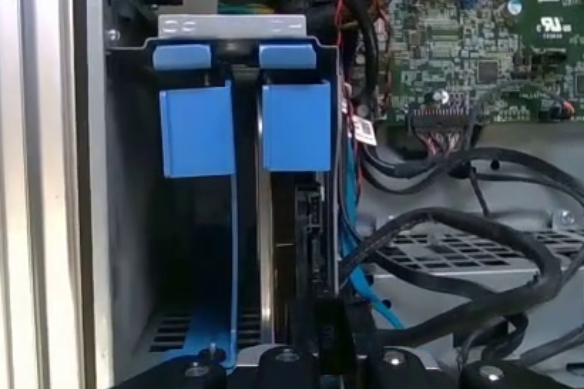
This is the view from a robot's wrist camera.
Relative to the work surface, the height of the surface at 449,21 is 1.6cm.
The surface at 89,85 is 16.4cm above the work surface.
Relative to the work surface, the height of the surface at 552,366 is 9.4cm.
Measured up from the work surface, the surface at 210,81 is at 14.8cm.
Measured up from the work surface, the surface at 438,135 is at 1.9cm.
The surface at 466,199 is 0.0cm above the work surface.
